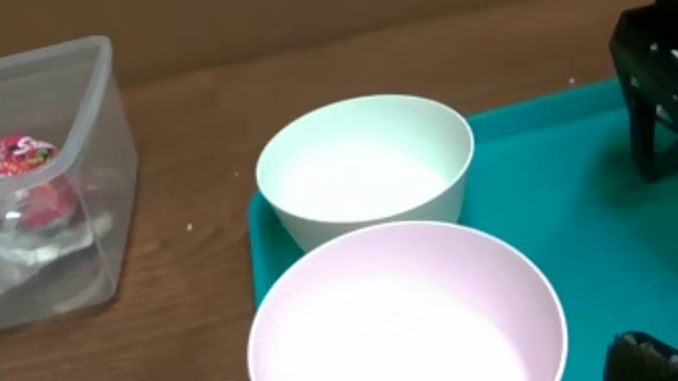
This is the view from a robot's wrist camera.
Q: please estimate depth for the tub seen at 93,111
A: 355 mm
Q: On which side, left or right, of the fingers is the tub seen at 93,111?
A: left
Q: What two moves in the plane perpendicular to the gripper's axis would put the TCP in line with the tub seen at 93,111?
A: 114 mm to the left / 75 mm down
